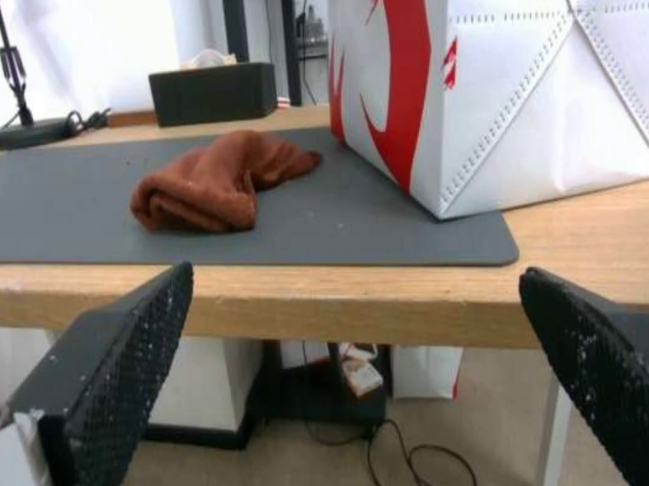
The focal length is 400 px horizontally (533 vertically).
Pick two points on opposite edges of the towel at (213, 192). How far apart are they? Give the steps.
True span ~ 16.1 cm
Opposite edges: (151, 230), (295, 145)
Span in pixels = sqrt((295 - 151)**2 + (230 - 145)**2) = 167 px
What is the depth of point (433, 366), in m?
1.230
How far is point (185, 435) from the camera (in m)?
1.220
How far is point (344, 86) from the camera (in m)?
0.440
